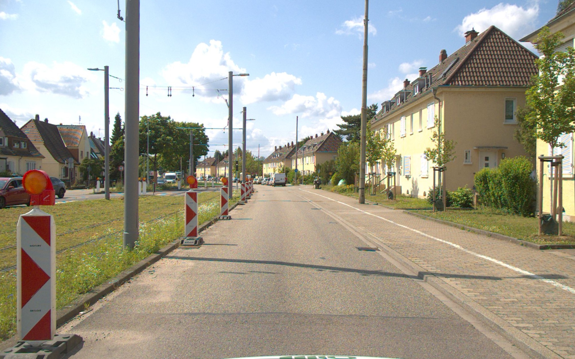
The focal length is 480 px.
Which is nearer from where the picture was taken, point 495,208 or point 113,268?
point 113,268

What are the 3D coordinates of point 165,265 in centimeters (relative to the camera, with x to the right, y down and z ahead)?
(-215, 144, 819)

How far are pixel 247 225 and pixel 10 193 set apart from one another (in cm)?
1442

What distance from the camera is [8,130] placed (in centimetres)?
5910

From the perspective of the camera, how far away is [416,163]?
3333 cm

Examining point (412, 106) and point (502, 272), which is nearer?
point (502, 272)

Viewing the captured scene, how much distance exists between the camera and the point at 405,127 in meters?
35.9

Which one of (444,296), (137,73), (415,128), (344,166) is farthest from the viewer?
(344,166)

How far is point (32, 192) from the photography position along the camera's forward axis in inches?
994

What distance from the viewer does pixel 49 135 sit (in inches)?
2844

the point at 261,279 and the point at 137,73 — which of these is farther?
the point at 137,73

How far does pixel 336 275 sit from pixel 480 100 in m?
23.3

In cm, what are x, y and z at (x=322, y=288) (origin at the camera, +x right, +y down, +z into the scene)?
(42, 144, 650)

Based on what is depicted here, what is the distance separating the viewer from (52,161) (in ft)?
224

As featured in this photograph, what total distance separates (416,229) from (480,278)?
6.72m

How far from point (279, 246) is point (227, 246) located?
3.75ft

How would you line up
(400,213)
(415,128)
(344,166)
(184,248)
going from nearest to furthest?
(184,248), (400,213), (415,128), (344,166)

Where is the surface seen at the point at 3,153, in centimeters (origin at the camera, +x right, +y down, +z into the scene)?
(-3181, -239, 5334)

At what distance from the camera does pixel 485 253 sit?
9.45 meters

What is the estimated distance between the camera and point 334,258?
885 cm

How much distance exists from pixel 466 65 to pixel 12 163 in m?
50.8

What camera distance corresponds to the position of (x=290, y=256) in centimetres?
898

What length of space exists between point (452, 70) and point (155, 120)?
4788 centimetres
